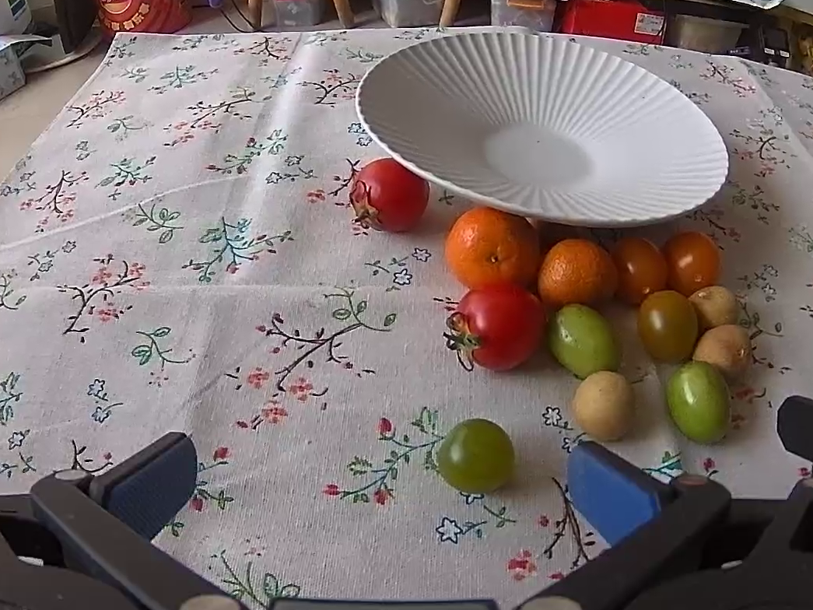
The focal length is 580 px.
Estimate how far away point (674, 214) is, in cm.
23.2
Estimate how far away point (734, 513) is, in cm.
7.9
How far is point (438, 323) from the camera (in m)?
0.260
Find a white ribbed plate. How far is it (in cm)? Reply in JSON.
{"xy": [557, 129], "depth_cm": 34.2}
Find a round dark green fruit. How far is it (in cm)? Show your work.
Pixel: (475, 459)
Edges: (450, 484), (504, 431)
Apparent size = √((504 - 450)² + (484 - 431)²) = 76 px
True size ≈ 2.7 cm
Distance from the camera = focal length × true size / apparent size = 580 × 2.7 / 76 = 20.6 cm
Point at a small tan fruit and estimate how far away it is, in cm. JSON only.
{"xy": [604, 396], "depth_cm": 20.9}
